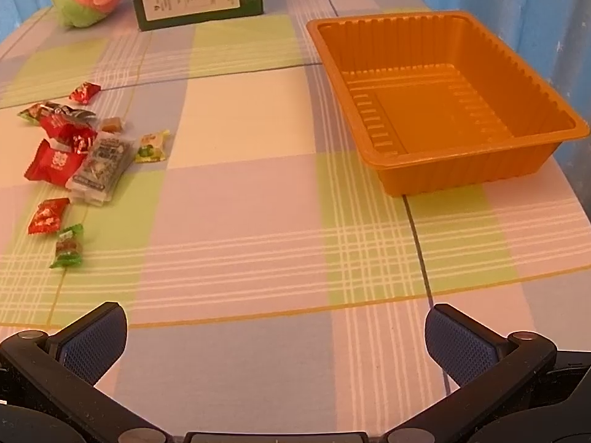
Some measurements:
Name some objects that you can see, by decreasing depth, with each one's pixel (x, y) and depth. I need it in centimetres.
red snack packet: [82, 94]; 55.0 cm
green snack packet: [32, 114]; 52.7 cm
orange plastic basket: [429, 101]; 49.4 cm
red snack packet: [78, 136]; 46.9 cm
clear plastic snack package: [151, 146]; 45.9 cm
red snack packet: [54, 166]; 42.6 cm
clear plastic snack package: [95, 181]; 41.5 cm
red snack packet: [46, 218]; 38.9 cm
green snack packet: [68, 248]; 36.2 cm

